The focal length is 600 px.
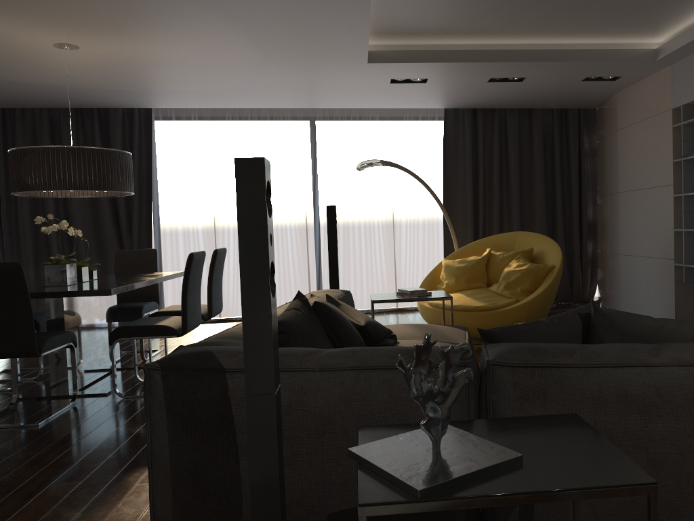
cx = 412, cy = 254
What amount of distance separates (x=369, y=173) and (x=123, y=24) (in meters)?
3.88

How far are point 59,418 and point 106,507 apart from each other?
4.98 feet

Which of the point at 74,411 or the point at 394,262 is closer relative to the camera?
the point at 74,411

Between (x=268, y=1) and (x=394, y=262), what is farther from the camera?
(x=394, y=262)

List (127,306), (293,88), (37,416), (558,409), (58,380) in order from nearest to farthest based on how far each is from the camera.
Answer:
1. (558,409)
2. (37,416)
3. (58,380)
4. (127,306)
5. (293,88)

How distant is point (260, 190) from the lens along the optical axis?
4.75ft

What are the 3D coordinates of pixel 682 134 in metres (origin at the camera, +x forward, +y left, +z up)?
(5.36, -2.42, 1.08)

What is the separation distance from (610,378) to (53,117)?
23.1 feet

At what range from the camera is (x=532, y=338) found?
2077 millimetres

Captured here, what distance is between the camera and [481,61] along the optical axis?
5.20 metres

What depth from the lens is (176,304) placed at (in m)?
7.18

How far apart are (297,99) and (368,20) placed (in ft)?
8.39

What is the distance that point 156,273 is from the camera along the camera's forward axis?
5113 mm

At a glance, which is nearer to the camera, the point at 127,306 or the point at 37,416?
the point at 37,416

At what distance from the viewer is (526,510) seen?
1768mm

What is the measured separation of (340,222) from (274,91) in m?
1.98

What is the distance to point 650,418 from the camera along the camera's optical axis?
173 cm

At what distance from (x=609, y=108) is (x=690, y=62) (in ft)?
5.93

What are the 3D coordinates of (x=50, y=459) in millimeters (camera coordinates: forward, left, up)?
(2949, 1792, -1013)

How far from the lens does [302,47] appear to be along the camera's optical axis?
15.1ft

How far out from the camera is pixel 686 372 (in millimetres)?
1745

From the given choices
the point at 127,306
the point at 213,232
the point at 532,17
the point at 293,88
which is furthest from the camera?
the point at 213,232

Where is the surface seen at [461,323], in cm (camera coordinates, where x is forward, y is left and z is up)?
(535, -44, -62)
